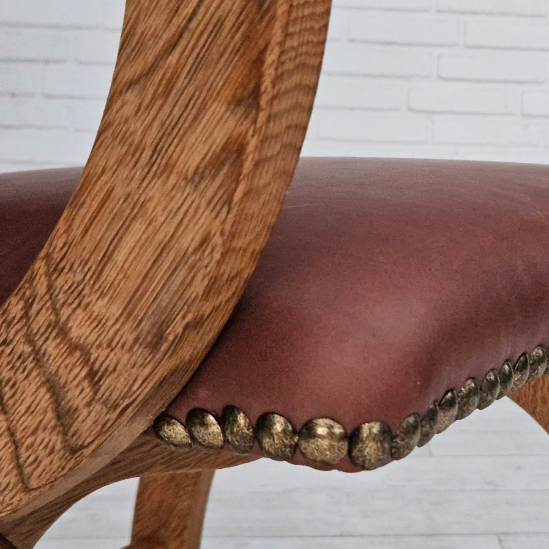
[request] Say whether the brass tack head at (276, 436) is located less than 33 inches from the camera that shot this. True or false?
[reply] true
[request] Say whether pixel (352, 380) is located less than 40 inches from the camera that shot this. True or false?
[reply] true
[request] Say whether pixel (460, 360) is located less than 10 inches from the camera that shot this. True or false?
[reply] false
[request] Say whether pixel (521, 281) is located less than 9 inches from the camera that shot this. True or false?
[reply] false
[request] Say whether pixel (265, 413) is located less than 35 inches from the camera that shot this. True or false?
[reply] true
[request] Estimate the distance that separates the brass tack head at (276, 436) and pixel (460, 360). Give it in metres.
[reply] about 0.07 metres
